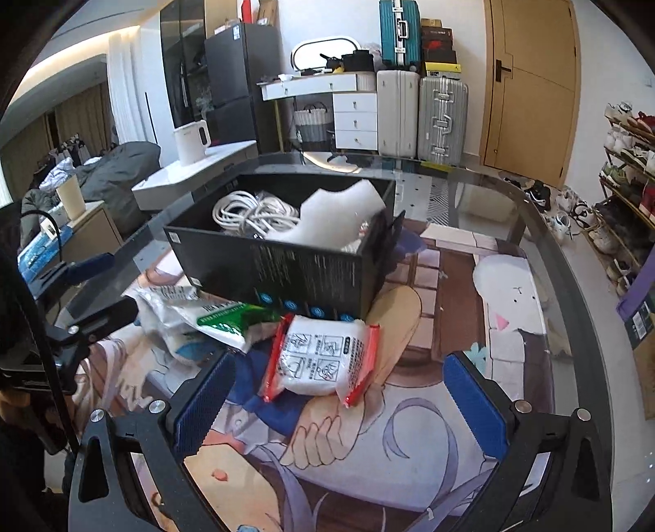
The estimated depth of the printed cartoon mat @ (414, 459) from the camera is 0.10 meters.
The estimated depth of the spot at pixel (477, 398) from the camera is 0.07 meters.
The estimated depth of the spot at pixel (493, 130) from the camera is 1.61 meters.
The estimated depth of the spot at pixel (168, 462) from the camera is 0.04 meters.
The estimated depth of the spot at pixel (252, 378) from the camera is 0.16 meters.
